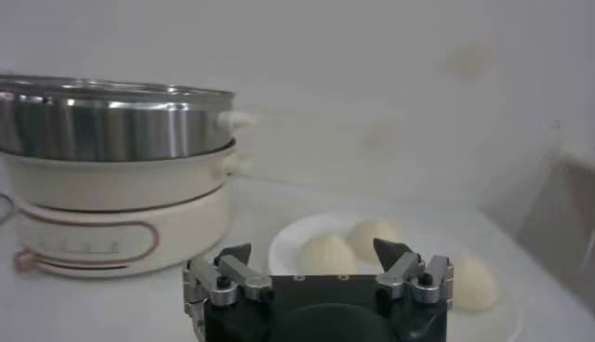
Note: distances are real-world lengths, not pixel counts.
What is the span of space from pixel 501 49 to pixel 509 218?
1.228 feet

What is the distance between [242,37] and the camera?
68.5 centimetres

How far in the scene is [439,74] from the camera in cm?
64.6

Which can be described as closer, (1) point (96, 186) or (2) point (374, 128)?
(1) point (96, 186)

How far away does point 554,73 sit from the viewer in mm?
616

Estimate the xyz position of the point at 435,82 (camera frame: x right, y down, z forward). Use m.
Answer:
(0.290, -0.201, 0.650)

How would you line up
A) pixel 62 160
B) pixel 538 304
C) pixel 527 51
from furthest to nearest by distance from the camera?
pixel 527 51
pixel 538 304
pixel 62 160

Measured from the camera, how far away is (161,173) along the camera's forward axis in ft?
1.076

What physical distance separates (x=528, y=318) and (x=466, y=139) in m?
0.394

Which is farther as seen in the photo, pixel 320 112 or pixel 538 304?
pixel 320 112

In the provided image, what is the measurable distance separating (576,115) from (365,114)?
0.431m

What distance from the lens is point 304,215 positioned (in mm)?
631

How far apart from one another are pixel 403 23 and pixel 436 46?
83 mm

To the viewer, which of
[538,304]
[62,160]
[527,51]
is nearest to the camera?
[62,160]

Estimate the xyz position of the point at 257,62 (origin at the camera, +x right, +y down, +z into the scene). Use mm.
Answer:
(-97, -258, 692)

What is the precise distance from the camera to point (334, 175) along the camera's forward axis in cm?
72.9

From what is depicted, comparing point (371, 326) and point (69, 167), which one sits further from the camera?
point (69, 167)

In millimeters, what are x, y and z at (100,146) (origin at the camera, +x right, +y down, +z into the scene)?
(-189, -29, 289)

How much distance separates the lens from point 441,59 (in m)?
0.638

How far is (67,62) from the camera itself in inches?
29.41

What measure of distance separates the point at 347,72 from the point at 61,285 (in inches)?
23.87

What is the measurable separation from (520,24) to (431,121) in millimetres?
244

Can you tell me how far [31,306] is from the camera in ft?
0.996
